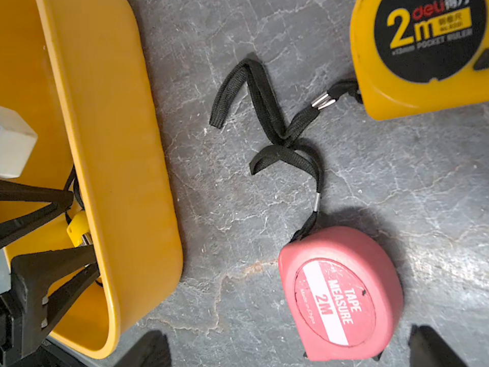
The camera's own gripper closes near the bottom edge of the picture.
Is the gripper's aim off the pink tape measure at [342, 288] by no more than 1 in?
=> No.
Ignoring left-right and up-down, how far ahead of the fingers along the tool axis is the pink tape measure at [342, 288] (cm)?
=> 5.8 cm.
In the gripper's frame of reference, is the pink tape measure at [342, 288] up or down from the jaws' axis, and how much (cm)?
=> 3.4 cm down.
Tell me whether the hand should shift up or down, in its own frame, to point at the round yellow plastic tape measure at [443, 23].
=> Up.
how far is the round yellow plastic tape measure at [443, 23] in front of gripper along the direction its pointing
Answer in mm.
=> 57 mm.
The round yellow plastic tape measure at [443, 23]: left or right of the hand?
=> Right.
